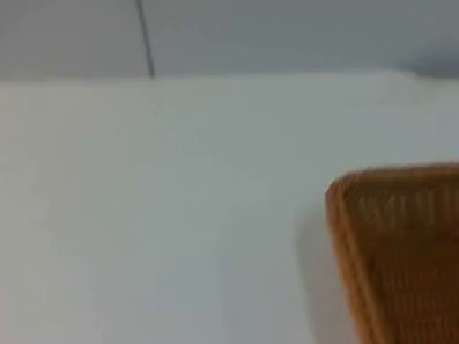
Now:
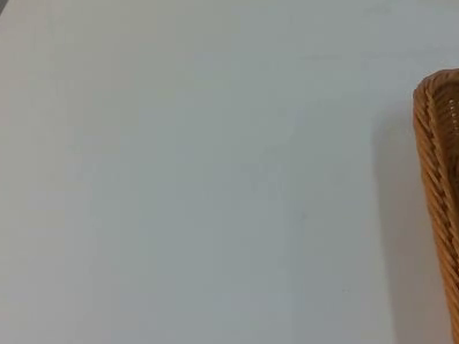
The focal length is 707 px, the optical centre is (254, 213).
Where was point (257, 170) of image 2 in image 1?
[186, 282]
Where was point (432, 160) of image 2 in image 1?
[350, 257]
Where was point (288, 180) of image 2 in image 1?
[217, 288]
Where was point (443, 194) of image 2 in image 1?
[362, 288]
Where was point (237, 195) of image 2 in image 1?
[169, 308]
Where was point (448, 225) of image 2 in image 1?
[369, 318]
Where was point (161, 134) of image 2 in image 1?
[89, 256]
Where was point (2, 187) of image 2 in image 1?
out of view
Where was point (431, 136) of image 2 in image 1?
[346, 234]
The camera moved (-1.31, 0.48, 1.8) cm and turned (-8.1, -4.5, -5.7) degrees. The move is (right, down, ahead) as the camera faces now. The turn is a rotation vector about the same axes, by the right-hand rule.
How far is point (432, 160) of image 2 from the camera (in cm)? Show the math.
Same point in image 1: (350, 257)
Lens distortion: small
With the camera's turn undone = (350, 257) rotated by (8.1, 4.5, 5.7) degrees = (407, 169)
Shift in x = 407 - 432 = -25 px
Pixels from centre = 407 - 254 = 153 px
Depth = (focal length × move right - pixels from centre × move ahead) / shift = (707 × (-1.31) - 153 × 1.8) / (-25) = (-926.17 - 275.4) / (-25) = -1201.57 / (-25) = 48.1 cm
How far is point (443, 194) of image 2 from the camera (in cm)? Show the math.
Same point in image 1: (362, 288)
Lens distortion: small
With the camera's turn undone = (362, 288) rotated by (8.1, 4.5, 5.7) degrees = (416, 201)
Shift in x = 416 - 443 = -27 px
Pixels from centre = 416 - 254 = 162 px
Depth = (focal length × move right - pixels from centre × move ahead) / shift = (707 × (-1.31) - 162 × 1.8) / (-27) = (-926.17 - 291.6) / (-27) = -1217.77 / (-27) = 45.1 cm
